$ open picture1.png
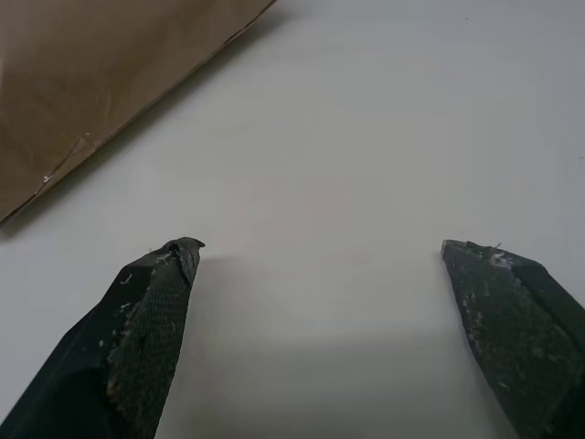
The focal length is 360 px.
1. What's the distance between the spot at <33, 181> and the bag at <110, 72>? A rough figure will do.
Approx. 0.05 meters.
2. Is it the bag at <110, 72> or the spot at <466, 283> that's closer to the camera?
The spot at <466, 283>.
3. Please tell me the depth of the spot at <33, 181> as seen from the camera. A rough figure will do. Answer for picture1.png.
Approx. 0.13 meters.
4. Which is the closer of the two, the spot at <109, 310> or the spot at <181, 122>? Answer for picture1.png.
The spot at <109, 310>.
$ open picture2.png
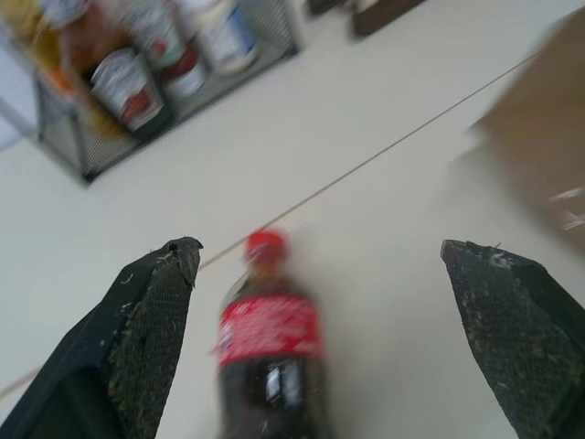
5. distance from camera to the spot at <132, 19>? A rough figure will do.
Approx. 0.34 meters.
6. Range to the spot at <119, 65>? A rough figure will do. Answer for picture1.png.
Approx. 0.14 meters.
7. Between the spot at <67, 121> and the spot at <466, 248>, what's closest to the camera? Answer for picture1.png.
The spot at <466, 248>.
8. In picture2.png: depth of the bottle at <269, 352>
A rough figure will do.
Approx. 0.18 meters.
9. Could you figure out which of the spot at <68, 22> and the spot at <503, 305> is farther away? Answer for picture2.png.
The spot at <68, 22>.
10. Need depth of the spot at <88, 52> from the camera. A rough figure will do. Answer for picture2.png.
Approx. 0.36 meters.
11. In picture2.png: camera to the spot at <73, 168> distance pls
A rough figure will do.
Approx. 0.41 meters.
